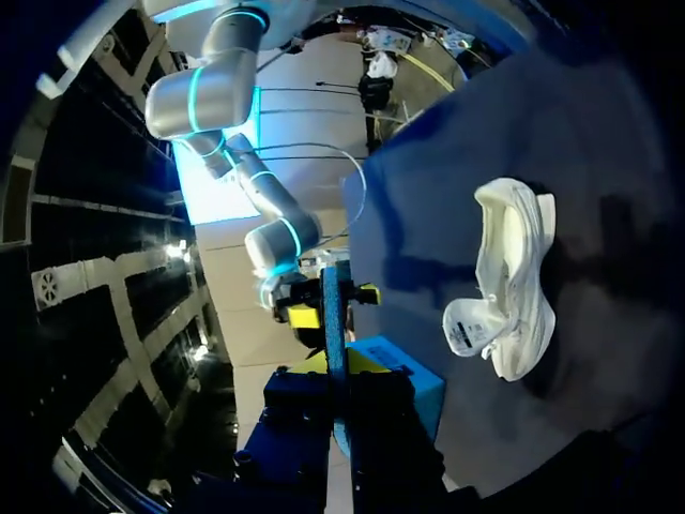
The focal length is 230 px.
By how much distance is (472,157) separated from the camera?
1.077 ft

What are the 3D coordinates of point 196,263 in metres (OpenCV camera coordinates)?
(-3.929, 0.045, 5.286)

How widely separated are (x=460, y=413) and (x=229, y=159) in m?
0.909

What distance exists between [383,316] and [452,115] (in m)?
0.647

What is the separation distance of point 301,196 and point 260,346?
1808 millimetres

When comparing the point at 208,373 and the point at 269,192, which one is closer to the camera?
the point at 269,192

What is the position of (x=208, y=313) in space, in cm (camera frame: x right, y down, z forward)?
(-372.8, 143.5, 549.4)

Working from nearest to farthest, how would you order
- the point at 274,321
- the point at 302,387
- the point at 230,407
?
the point at 302,387 → the point at 274,321 → the point at 230,407

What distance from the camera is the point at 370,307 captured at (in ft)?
2.857

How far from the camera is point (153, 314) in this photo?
3791 mm

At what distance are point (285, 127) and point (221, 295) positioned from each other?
1.850 m

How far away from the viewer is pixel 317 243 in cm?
53.7

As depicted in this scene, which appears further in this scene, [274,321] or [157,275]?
[157,275]

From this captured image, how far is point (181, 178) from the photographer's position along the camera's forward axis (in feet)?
4.237

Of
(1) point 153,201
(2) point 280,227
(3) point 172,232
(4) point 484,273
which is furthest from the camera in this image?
(3) point 172,232

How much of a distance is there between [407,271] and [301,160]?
1.821 meters

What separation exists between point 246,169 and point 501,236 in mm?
622

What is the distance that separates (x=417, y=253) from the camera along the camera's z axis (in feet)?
1.787

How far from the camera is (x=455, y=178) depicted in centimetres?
38.3

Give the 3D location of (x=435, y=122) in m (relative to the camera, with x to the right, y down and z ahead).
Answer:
(0.208, -0.306, 0.396)

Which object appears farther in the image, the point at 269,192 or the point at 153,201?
the point at 153,201

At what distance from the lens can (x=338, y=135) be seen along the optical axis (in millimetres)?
2055

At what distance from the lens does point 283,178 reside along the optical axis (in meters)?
2.005
